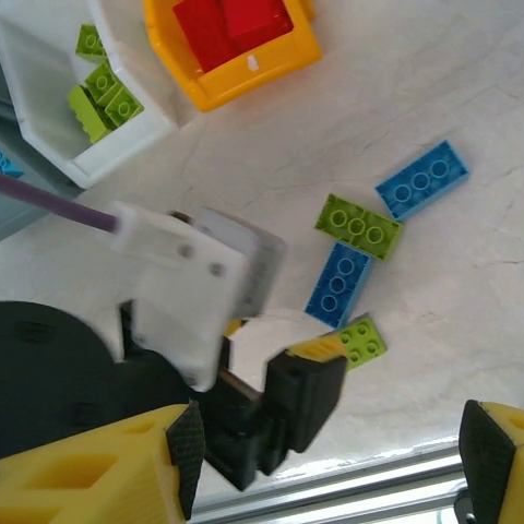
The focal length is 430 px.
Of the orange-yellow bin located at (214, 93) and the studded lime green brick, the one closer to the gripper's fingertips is the studded lime green brick.
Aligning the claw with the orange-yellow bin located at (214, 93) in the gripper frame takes 3.8 inches left and 1.6 inches up.
